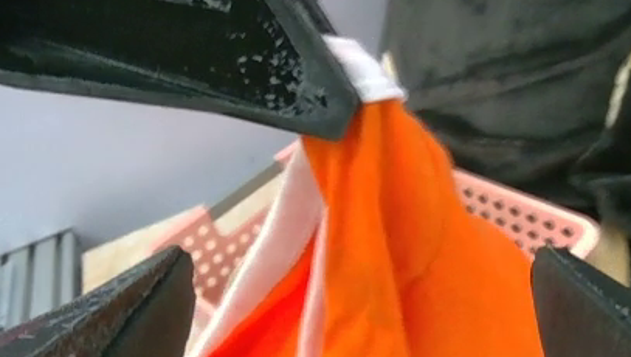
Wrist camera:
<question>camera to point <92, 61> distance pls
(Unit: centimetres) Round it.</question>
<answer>14 centimetres</answer>
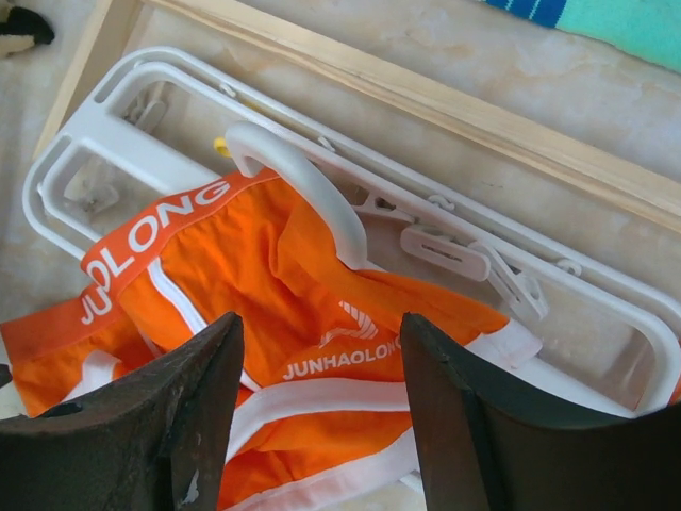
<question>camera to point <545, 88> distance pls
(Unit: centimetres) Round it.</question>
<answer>25 centimetres</answer>
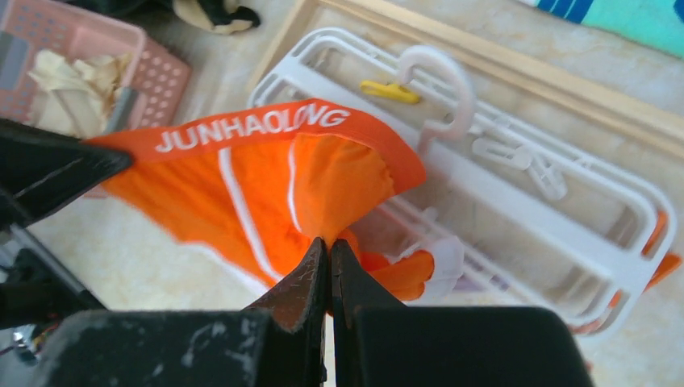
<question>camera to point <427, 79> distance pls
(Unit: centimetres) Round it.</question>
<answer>33 centimetres</answer>
